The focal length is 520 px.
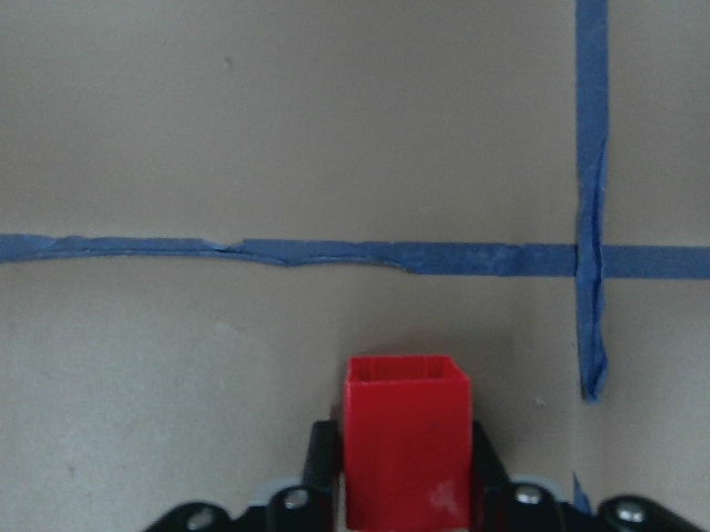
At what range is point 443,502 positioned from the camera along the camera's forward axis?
12.8 centimetres

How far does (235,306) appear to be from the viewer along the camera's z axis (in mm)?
161

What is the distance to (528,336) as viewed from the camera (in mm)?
160

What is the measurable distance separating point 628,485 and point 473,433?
0.186ft

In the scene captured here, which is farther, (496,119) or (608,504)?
(496,119)

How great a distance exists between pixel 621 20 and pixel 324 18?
0.305 ft

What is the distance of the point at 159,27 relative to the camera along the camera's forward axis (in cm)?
16.2

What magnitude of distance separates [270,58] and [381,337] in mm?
94

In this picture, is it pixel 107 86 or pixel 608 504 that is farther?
pixel 107 86

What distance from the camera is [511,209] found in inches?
6.31

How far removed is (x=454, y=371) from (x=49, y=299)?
0.125m

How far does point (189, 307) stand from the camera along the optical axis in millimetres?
161

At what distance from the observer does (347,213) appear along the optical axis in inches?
6.33

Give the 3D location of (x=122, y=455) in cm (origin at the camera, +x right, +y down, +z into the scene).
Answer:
(-7.2, 5.9, 16.1)

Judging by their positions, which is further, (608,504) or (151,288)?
(151,288)

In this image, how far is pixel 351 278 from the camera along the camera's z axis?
0.526 ft

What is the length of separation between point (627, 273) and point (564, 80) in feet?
0.206

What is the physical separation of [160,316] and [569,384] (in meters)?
0.128

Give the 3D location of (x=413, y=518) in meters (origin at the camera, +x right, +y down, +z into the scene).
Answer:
(0.014, 0.062, 0.128)

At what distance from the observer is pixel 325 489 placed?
0.389ft

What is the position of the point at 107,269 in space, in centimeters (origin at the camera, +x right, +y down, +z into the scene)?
(-7.7, 0.1, 16.1)
